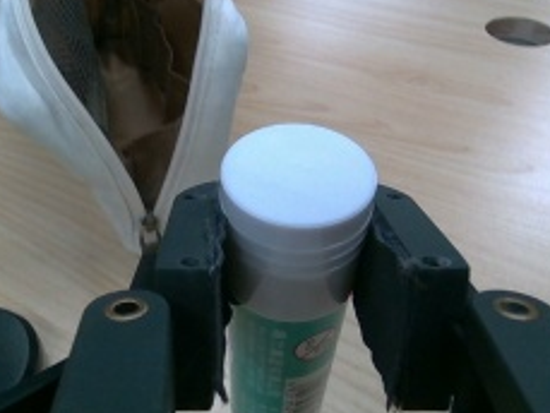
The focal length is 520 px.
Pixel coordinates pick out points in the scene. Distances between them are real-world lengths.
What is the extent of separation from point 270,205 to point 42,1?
0.247 m

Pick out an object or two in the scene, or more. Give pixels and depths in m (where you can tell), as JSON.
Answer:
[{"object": "open pouch", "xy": [109, 61]}, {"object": "glue stick", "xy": [291, 303], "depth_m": 0.086}]

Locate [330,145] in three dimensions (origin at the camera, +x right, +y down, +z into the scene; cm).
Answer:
(0.9, -1.0, 8.8)

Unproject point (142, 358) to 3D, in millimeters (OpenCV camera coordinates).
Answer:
(-15, 18, 60)

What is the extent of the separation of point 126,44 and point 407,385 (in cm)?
33.9

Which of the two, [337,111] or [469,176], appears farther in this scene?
[337,111]

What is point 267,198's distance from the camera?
0.079 m

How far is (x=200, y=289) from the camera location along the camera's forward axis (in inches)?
2.88

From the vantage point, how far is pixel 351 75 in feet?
1.143

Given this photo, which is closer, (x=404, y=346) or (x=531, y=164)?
(x=404, y=346)

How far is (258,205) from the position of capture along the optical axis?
0.078m

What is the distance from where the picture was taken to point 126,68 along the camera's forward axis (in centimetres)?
35.2

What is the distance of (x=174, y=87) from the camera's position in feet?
0.760

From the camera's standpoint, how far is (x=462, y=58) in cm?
36.5

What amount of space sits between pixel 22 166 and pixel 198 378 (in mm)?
244

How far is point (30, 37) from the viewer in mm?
166

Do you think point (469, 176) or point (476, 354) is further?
point (469, 176)

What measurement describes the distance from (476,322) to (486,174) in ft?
0.732
